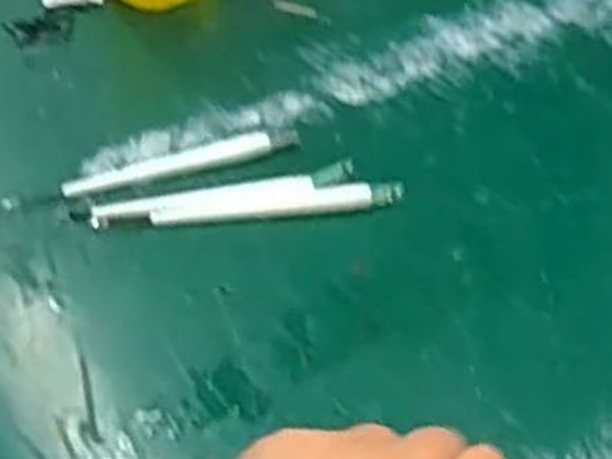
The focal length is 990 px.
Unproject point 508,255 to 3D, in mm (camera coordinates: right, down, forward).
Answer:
(102, 13, 493)

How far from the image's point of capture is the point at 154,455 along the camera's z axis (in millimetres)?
406

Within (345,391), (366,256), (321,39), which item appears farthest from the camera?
(321,39)

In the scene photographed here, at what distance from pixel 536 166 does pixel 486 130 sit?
0.138 feet

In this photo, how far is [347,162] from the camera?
537 mm

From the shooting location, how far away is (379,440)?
1.135 ft

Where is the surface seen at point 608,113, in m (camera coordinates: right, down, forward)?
(0.185, -0.071, 0.590)

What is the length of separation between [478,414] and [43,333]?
193 millimetres

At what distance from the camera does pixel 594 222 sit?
513 mm

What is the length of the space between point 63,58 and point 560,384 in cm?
38.4

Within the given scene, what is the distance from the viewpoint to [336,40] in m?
0.656

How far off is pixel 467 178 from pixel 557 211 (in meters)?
0.053

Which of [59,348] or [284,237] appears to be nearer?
[59,348]

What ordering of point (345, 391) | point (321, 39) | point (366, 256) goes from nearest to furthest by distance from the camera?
point (345, 391) → point (366, 256) → point (321, 39)

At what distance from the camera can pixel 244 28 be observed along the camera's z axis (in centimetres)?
67.8

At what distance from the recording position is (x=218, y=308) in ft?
1.515

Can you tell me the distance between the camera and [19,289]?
0.472 metres

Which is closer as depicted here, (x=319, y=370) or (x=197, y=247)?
(x=319, y=370)

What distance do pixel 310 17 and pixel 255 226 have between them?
230 mm

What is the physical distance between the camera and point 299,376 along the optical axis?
0.435 m

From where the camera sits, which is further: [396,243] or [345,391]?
[396,243]

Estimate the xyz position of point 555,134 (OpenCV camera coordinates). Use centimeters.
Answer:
(14.7, -5.6, 57.4)

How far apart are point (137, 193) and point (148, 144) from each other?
0.045 metres
